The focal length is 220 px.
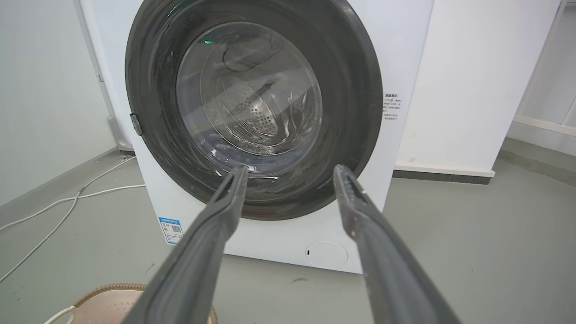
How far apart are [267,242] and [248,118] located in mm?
354

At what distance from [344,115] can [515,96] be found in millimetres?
957

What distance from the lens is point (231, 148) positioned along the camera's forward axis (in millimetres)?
521

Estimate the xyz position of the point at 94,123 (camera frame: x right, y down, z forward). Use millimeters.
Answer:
(-1014, -192, 1141)

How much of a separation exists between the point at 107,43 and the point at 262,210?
0.47 meters

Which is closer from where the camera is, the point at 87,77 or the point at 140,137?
the point at 140,137

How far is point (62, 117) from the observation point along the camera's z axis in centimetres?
98.2

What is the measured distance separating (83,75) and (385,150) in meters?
1.40

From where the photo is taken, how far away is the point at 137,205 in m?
0.95

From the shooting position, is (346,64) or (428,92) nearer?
(346,64)

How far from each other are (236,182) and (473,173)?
1.29 metres

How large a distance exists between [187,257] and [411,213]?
0.99 m

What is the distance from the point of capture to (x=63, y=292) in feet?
1.93

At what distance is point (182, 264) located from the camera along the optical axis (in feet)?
0.22

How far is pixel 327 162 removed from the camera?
1.412 feet

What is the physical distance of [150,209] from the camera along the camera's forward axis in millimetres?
919

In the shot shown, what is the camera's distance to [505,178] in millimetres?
1085

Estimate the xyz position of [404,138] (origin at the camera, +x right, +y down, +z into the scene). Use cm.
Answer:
(54.0, -9.8, 99.8)

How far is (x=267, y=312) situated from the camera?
21.93 inches

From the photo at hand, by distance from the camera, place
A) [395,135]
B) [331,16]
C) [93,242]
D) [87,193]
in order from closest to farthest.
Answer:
[331,16], [395,135], [93,242], [87,193]

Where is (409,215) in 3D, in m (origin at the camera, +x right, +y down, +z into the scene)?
(0.495, 0.220, 0.871)

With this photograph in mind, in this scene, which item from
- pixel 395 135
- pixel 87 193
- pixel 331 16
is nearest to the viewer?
pixel 331 16
